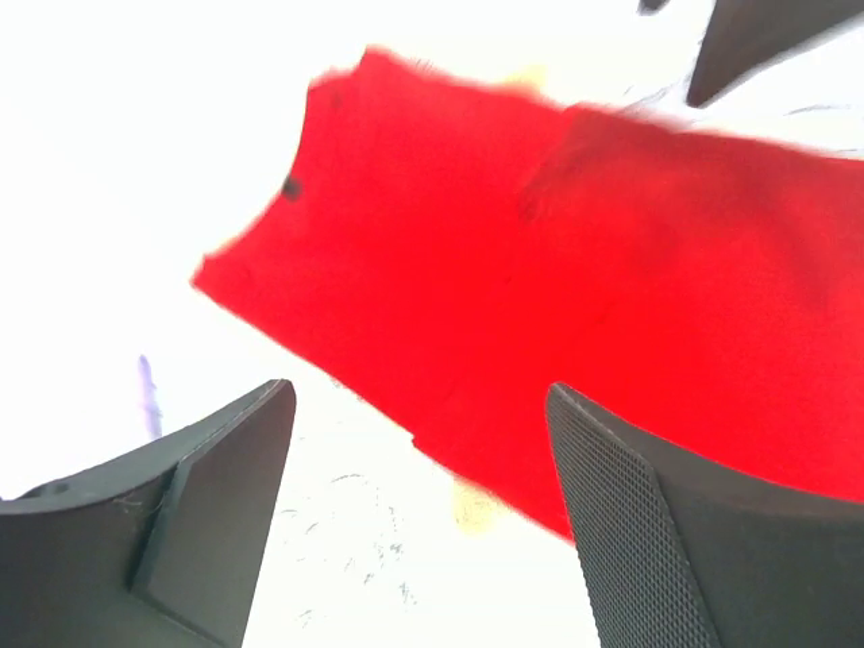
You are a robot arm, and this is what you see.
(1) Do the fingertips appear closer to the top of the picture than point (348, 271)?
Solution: no
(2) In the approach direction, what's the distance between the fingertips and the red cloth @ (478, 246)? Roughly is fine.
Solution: about 18 centimeters
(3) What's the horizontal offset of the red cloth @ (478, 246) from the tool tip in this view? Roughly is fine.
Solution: 4 centimeters right
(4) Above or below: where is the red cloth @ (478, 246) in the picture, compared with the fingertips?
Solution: above
